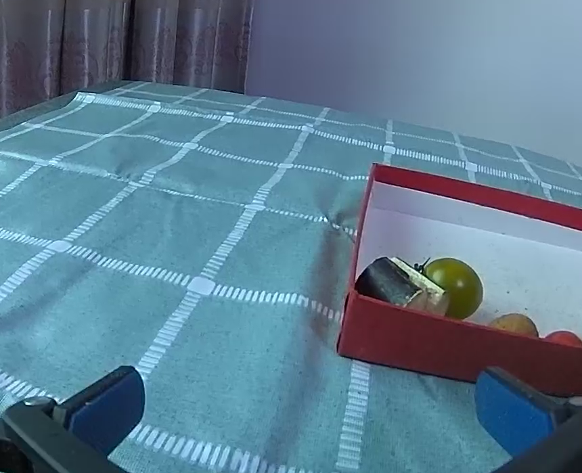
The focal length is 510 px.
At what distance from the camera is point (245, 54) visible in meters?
1.339

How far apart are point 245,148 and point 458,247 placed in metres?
0.225

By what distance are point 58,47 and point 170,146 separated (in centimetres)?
54.2

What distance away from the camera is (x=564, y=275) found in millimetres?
318

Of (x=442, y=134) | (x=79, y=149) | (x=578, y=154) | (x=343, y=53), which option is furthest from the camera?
(x=343, y=53)

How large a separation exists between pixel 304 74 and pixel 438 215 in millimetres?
1014

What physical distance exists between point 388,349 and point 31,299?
172 millimetres

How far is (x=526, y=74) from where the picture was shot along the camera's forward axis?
1046 millimetres

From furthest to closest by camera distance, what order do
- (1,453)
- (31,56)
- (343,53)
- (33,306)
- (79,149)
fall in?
(343,53), (31,56), (79,149), (33,306), (1,453)

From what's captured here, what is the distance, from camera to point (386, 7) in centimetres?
113.5

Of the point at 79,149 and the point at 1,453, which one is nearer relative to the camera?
the point at 1,453

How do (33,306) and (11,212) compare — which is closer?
(33,306)

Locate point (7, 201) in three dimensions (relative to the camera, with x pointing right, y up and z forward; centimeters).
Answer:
(-19.8, 2.6, 31.4)

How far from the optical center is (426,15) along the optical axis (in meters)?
1.103

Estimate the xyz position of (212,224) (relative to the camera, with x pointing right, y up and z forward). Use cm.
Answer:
(-5.0, 0.8, 32.2)

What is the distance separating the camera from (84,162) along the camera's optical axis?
1.276ft

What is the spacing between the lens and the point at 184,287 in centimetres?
25.6

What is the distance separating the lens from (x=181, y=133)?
486 millimetres

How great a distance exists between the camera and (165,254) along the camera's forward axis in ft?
0.928

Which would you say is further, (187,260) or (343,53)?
(343,53)

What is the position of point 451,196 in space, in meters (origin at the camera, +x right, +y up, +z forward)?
(0.121, 0.031, 0.368)

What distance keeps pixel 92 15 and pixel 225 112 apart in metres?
0.456

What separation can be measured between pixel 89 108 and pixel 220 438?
1.608ft
